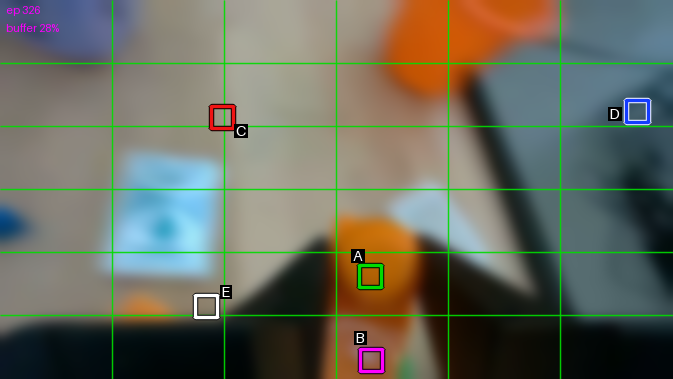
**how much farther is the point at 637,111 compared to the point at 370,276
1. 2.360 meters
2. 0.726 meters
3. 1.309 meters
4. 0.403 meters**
1.

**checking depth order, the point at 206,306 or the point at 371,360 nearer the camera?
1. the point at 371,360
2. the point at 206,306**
1.

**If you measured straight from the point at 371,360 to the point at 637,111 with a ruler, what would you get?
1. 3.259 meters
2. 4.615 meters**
1.

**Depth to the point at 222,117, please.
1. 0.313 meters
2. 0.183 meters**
1.

